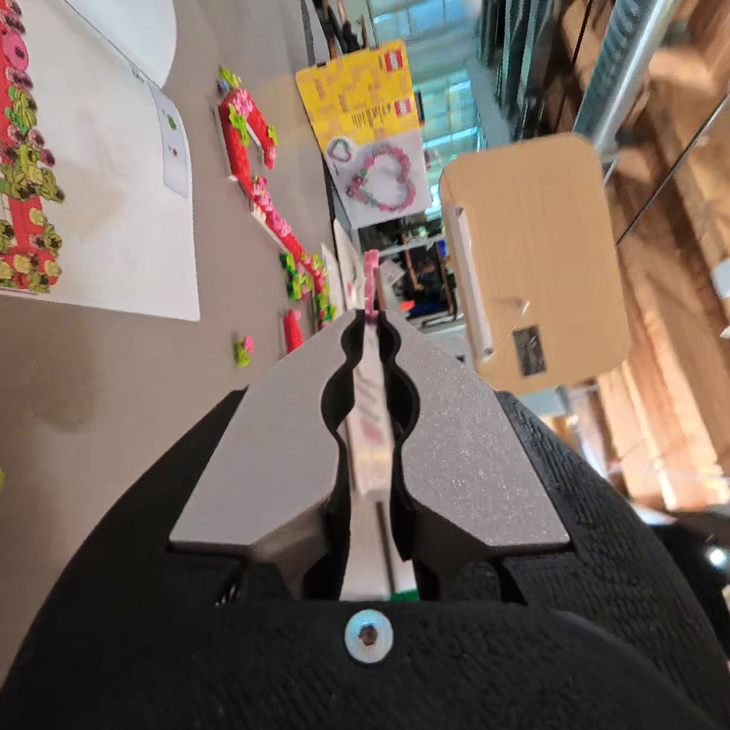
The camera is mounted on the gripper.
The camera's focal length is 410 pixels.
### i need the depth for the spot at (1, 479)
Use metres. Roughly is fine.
0.10

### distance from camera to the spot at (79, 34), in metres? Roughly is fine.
0.15

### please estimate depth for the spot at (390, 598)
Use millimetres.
437

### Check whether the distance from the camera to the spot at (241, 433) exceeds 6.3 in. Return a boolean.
false

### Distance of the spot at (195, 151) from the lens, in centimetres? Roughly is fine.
23

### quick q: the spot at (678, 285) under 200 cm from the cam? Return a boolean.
false

